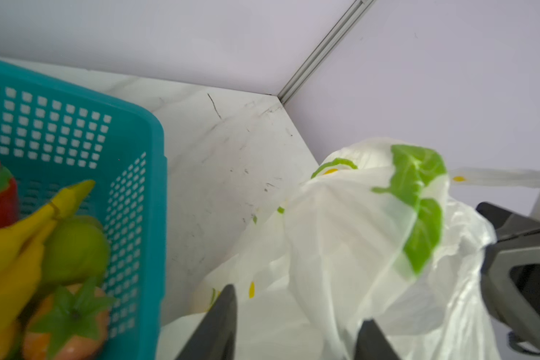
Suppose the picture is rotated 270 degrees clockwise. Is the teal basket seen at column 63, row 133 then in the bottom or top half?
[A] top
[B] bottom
B
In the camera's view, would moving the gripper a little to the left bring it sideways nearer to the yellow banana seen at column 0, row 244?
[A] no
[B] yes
B
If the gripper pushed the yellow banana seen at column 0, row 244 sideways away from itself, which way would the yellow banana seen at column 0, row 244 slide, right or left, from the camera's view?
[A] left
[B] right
A
